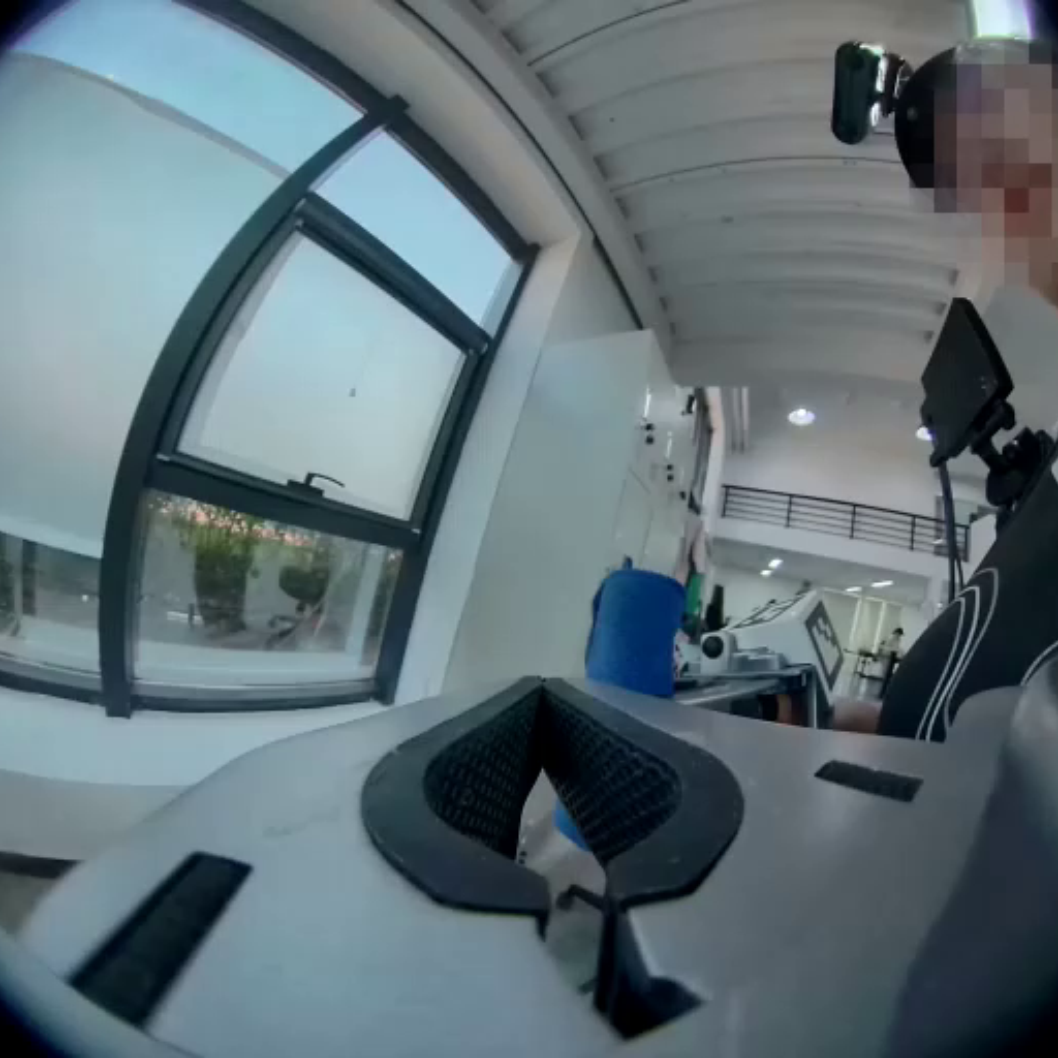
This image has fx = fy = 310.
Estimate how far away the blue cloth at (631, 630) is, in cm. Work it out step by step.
Physical span ~ 4.1 cm
Opposite edges: (592, 626), (674, 636)
Span in pixels = sqrt((674 - 592)**2 + (636 - 626)**2) = 83 px
Depth = focal length * physical span / span in pixels = 310 * 4.1 / 83 = 15.3 cm
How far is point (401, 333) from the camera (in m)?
0.99
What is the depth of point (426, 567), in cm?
117.1
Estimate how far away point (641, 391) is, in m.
0.84
